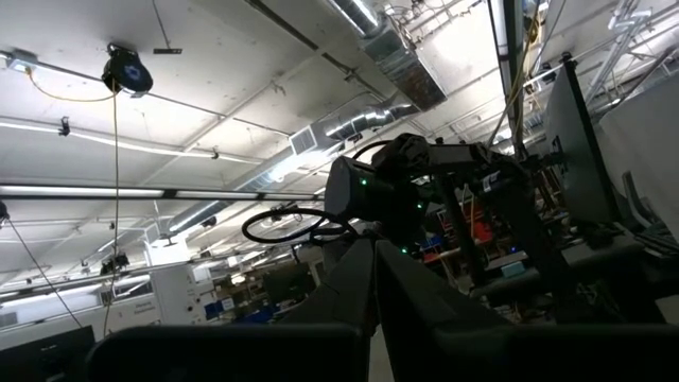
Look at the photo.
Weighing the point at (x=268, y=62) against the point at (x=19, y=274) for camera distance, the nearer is the point at (x=268, y=62).
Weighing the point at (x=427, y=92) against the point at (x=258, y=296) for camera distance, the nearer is the point at (x=427, y=92).
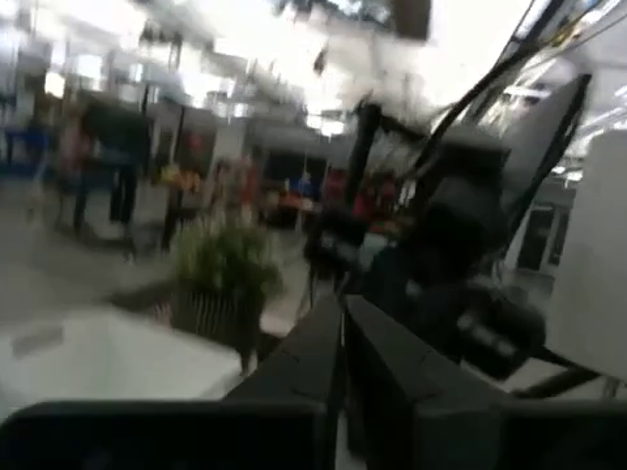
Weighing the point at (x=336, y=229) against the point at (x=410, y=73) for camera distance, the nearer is the point at (x=336, y=229).
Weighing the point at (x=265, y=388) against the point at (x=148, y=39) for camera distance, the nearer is the point at (x=265, y=388).
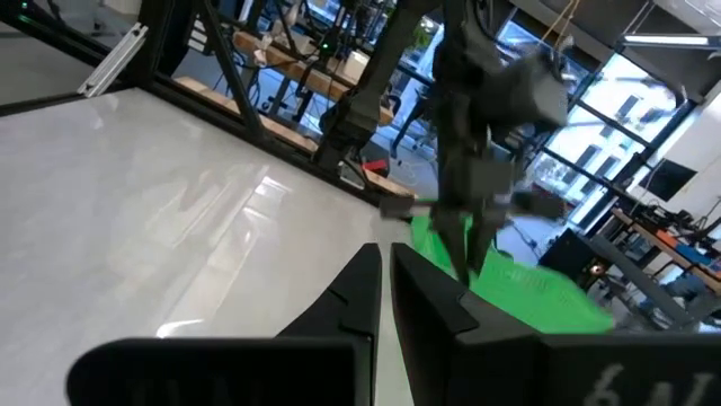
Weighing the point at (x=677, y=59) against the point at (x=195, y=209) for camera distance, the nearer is the point at (x=195, y=209).
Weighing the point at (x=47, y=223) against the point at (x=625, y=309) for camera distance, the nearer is the point at (x=47, y=223).
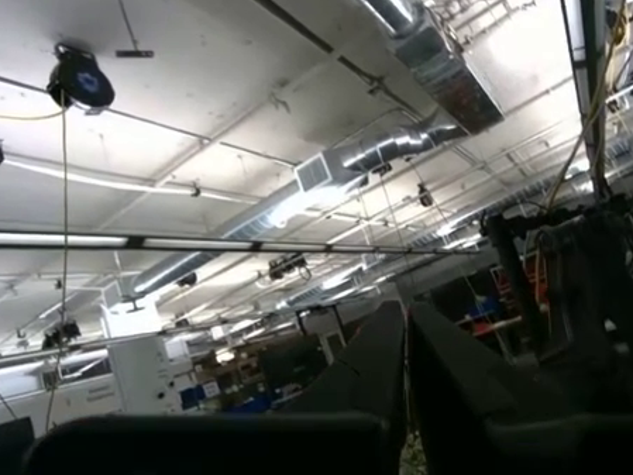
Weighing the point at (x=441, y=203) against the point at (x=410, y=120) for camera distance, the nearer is the point at (x=410, y=120).
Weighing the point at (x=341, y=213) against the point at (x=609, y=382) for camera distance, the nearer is the point at (x=609, y=382).
